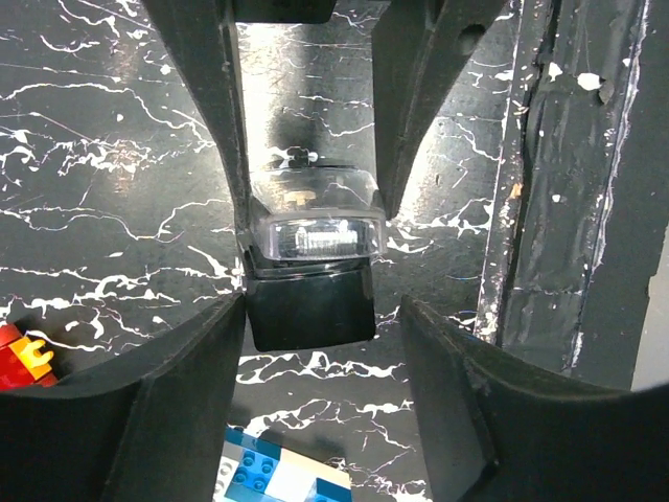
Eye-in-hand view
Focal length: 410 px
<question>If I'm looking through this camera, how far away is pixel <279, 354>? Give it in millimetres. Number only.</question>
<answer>334</answer>
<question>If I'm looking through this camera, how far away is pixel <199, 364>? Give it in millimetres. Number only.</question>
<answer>94</answer>
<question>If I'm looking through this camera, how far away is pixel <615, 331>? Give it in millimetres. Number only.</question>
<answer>344</answer>
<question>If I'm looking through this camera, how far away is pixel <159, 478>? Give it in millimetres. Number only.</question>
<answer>75</answer>
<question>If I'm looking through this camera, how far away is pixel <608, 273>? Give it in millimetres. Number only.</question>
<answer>336</answer>
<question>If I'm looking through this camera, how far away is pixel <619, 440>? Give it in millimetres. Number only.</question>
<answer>41</answer>
